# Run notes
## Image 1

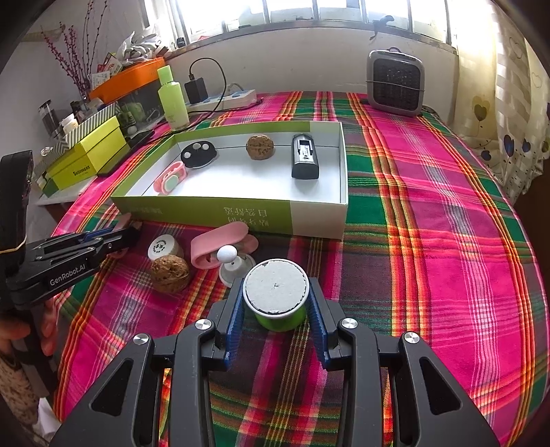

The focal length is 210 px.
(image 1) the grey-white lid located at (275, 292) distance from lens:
0.105 metres.
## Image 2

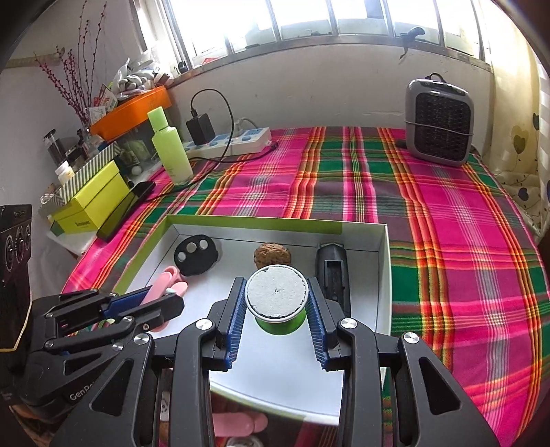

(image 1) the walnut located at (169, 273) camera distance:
0.129 metres.
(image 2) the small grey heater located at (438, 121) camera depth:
0.206 metres.
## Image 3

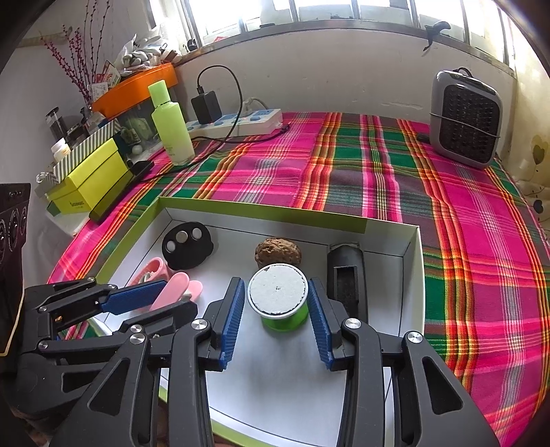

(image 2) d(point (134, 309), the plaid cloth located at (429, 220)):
0.281 metres.
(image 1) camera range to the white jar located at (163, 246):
0.151 metres.
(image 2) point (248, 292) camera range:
0.108 metres.
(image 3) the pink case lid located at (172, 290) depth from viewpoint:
0.133 metres.
